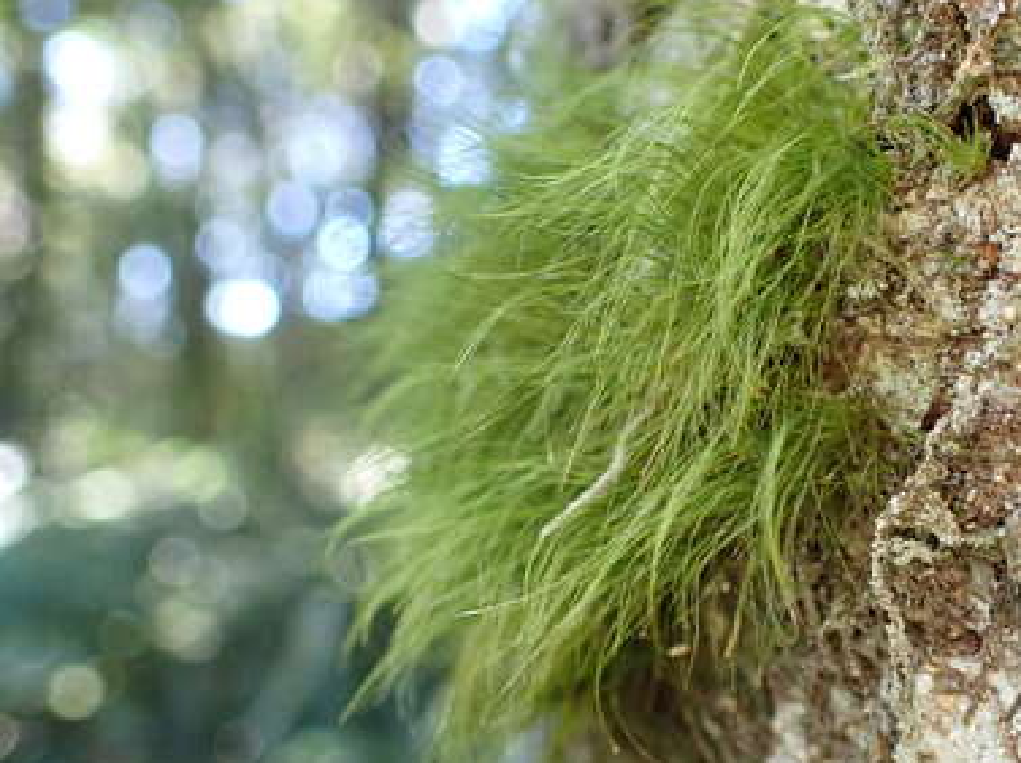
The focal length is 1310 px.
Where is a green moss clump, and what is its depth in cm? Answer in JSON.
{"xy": [629, 369], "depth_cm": 11.2}
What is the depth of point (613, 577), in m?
0.115
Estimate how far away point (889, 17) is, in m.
0.107
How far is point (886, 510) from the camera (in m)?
0.106
